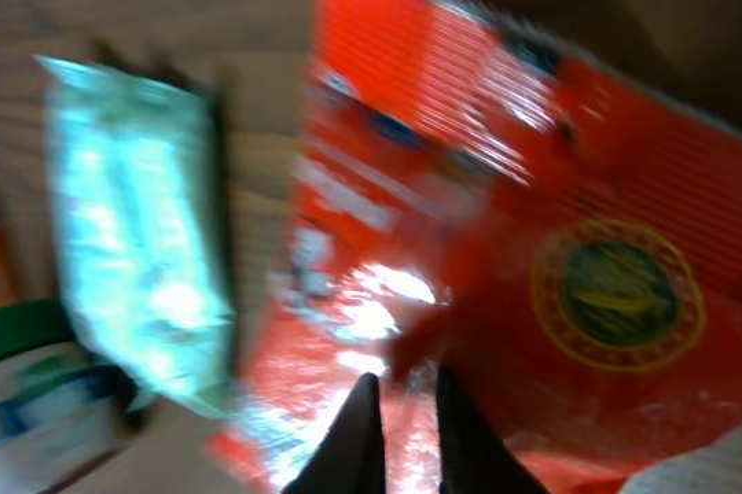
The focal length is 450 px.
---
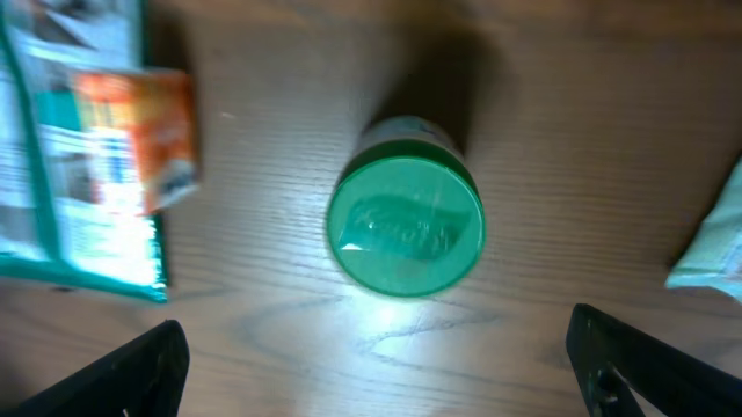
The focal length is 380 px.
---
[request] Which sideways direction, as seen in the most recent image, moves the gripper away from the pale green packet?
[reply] Right
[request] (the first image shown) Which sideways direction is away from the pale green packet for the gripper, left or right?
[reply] Right
